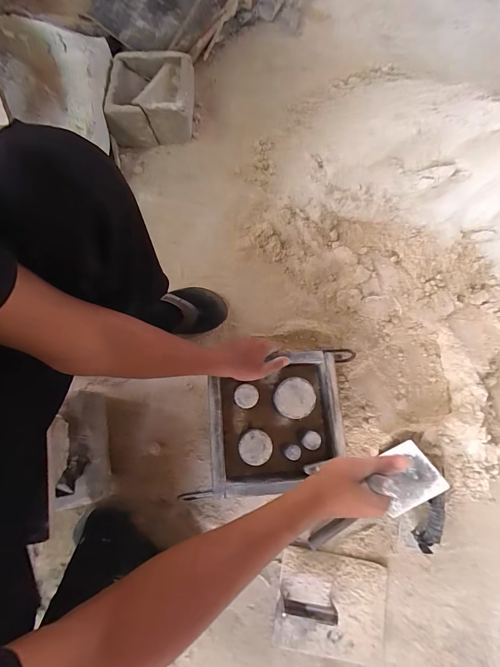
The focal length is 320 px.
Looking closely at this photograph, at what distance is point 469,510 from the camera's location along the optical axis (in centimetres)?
66.8

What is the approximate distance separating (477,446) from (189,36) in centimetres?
114.9

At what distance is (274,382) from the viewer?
658mm

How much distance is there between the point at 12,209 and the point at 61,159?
0.06 metres

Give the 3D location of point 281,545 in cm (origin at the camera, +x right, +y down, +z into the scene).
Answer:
(3.3, 22.7, 34.7)

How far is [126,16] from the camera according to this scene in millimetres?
781

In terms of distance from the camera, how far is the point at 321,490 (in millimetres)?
381

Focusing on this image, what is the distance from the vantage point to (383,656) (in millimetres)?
599

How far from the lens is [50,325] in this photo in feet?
0.98

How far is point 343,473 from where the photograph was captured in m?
0.39

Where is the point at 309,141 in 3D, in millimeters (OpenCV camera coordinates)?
(149, -477, 807)

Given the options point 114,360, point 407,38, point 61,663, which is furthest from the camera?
point 407,38

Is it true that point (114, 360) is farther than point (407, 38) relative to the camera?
No

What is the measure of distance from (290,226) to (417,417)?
51.3cm

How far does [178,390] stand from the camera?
0.71 metres

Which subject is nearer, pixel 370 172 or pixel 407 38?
pixel 370 172

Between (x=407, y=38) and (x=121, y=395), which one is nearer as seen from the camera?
(x=121, y=395)

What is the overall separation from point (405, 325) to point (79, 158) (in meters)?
0.69

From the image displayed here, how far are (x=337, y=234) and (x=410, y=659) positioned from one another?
0.87 metres

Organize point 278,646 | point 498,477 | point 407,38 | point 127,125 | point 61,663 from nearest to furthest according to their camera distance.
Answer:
point 61,663, point 278,646, point 498,477, point 127,125, point 407,38

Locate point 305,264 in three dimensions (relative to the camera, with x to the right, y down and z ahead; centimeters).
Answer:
(13.0, -16.0, 75.7)

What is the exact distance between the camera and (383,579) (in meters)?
0.63

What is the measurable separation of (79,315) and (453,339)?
28.45 inches
